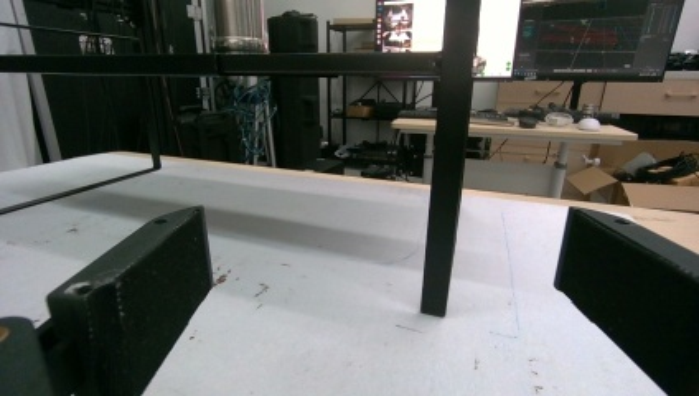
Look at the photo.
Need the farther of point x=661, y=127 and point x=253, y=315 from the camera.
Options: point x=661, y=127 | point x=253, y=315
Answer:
point x=661, y=127
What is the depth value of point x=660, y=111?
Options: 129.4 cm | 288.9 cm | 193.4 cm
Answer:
193.4 cm
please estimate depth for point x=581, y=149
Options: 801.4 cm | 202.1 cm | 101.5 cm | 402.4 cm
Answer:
202.1 cm
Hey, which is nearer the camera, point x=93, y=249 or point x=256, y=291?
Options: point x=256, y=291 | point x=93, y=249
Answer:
point x=256, y=291
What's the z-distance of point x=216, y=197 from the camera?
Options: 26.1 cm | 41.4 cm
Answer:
41.4 cm
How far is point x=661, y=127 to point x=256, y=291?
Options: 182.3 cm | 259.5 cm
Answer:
259.5 cm
